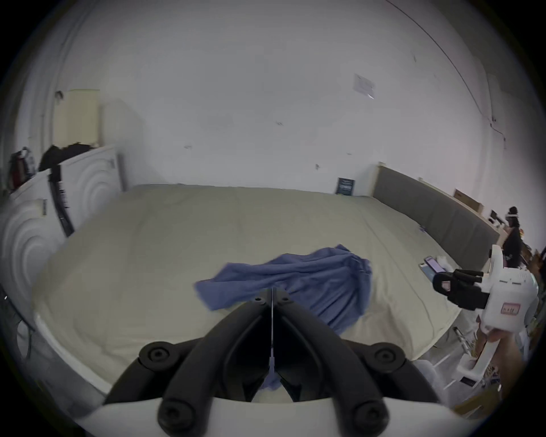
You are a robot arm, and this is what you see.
Estimate depth: the spot at column 149, row 164. Give it in cm. Format: JSON
=> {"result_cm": 97.2}
Range to the spot at column 232, row 284 in cm? Format: JSON
=> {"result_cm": 40.2}
Is the camera more than 90 cm away from the spot at column 274, row 155? Format: JSON
=> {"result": true}
